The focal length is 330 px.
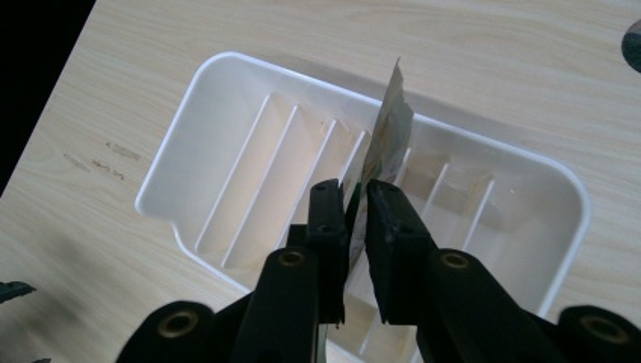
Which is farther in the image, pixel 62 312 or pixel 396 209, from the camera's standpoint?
pixel 62 312

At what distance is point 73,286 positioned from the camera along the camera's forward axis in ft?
1.105

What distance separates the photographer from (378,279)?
0.082m

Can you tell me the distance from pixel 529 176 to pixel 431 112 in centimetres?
11.3

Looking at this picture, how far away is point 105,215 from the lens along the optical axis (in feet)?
1.118

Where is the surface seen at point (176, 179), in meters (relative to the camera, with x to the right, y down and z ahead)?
(-0.102, -0.001, 0.233)

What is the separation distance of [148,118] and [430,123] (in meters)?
0.298

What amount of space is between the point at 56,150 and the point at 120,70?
11.9 centimetres

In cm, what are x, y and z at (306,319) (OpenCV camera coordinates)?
(-0.2, 2.3, 5.3)

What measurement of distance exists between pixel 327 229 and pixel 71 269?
1.245 ft

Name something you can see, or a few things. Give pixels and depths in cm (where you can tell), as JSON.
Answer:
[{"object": "packet", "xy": [387, 129]}, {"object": "tray", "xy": [188, 97], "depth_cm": 21.8}]

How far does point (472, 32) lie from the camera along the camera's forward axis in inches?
10.55

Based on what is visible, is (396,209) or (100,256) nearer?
(396,209)

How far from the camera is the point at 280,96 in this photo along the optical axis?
23.6 centimetres

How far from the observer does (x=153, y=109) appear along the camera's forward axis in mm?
346

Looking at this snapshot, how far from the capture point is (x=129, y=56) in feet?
1.213

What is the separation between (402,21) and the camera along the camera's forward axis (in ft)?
0.939
